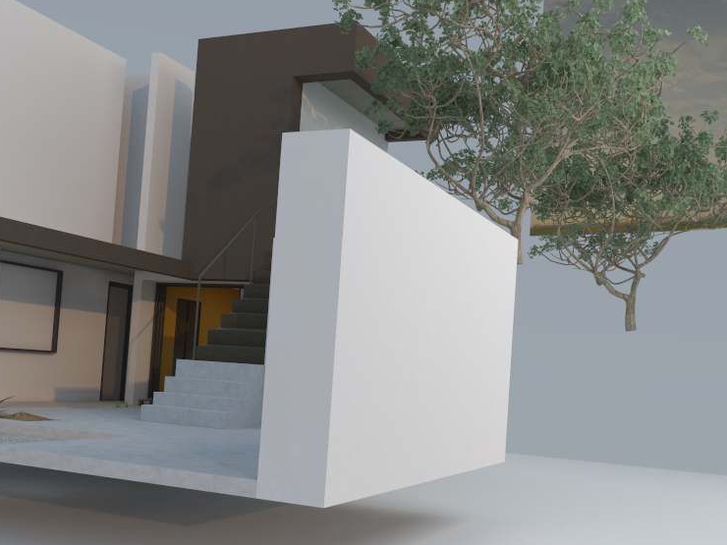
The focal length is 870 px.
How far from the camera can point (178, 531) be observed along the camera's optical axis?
7.36 metres

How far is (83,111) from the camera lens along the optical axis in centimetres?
1410

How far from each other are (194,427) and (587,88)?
6.09 meters

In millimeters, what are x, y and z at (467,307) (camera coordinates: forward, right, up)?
(7735, 925, -317)

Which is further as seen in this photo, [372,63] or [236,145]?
[236,145]

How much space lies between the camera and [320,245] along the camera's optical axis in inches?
216

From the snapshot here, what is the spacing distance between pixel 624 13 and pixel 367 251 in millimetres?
6264

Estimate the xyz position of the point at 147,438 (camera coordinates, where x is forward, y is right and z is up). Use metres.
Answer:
(7.76, -1.95, -1.50)

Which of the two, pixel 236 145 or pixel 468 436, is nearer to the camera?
pixel 468 436

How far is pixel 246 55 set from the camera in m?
13.5

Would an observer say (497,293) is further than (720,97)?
No

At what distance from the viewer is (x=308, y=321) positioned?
544 cm

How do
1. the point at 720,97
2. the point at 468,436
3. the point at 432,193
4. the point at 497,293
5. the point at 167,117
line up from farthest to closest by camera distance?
the point at 720,97, the point at 167,117, the point at 497,293, the point at 468,436, the point at 432,193

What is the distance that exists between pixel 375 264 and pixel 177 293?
9.68m

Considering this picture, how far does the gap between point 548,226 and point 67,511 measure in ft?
58.6

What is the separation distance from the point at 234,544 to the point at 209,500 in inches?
88.7

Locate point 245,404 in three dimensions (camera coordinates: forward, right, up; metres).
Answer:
(9.76, -1.34, -1.49)

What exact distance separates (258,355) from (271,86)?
4.68 metres

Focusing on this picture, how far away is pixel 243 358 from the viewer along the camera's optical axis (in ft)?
34.5

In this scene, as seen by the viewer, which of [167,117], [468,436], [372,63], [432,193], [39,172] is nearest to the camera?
[432,193]

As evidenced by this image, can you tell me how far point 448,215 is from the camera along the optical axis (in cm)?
722

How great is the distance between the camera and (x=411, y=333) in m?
6.51

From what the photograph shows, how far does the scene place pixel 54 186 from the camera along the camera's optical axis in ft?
44.3
